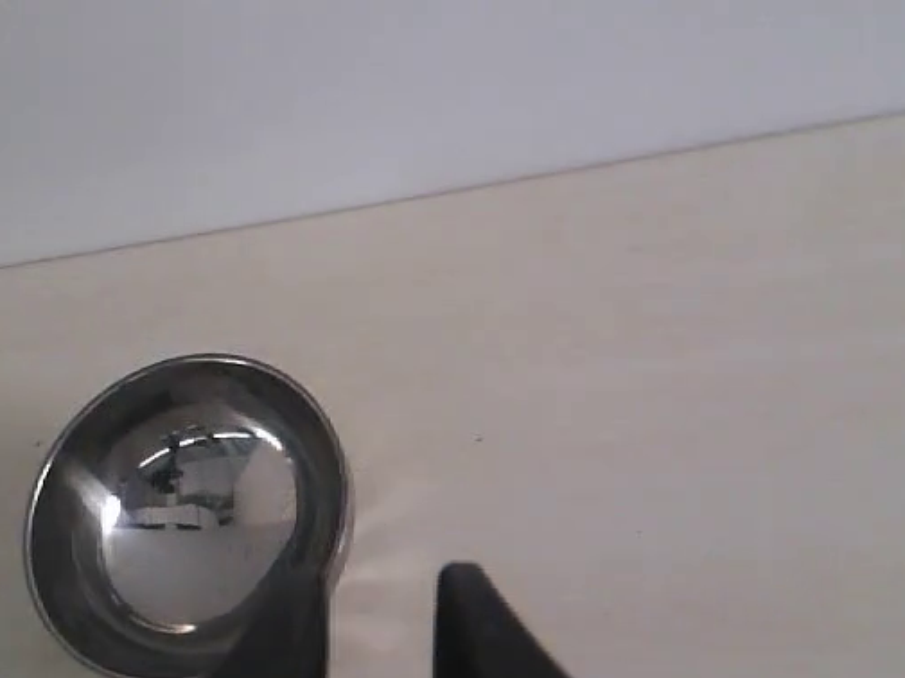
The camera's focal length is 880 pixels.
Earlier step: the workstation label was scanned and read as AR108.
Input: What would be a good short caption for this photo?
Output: Round bowl on a pale surface
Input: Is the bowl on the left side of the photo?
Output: Yes
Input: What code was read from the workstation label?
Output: AR108
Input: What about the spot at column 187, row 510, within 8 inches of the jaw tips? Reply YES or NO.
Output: NO
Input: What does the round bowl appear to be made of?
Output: Shiny metal
